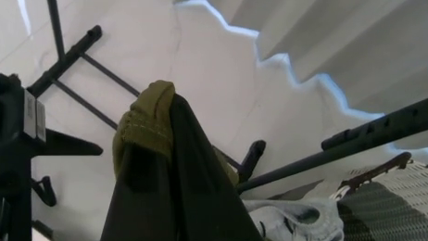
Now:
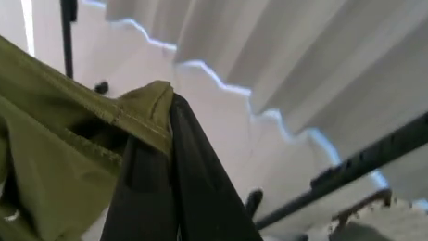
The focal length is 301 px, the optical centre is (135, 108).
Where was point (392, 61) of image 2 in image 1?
out of view
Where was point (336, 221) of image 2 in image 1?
[347, 187]
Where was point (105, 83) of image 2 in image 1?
[98, 28]
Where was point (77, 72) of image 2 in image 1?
[64, 19]
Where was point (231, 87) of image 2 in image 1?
[236, 28]
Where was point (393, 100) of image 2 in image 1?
[418, 44]
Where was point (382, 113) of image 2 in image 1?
[403, 59]
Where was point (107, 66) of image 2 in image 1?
[99, 8]
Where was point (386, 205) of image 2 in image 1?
[402, 168]
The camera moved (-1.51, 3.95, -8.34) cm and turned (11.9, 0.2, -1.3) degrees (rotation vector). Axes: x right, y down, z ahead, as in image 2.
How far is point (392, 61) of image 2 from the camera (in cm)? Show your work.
Match in image 1: out of view, so can't triangulate
Estimated depth ≈ 89.1 cm
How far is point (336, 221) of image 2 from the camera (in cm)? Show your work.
Match in image 1: (347, 187)
Lens distortion: small
Without the rotation = (347, 187) rotated by (-11.9, -0.2, 1.3) degrees = (360, 264)
Shift in y = 264 − 221 = 43 px
Pixels from centre = 264 − 108 = 156 px
Depth = (focal length × move down − pixels from centre × move ahead) / shift = (301 × 3.95 − 156 × (-8.34)) / 43 = (1188.95 − (-1301.04)) / 43 = 2489.99 / 43 = 57.9 cm
